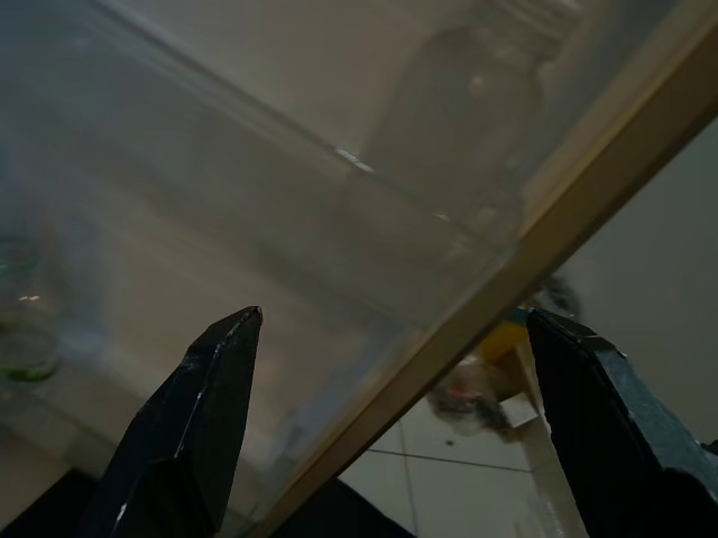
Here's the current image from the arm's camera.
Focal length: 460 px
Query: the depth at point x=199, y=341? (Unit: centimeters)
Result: 8.8 cm.
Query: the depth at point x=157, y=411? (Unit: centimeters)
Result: 7.1 cm.
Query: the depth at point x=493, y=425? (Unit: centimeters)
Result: 98.4 cm.
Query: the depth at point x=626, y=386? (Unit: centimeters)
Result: 7.6 cm.
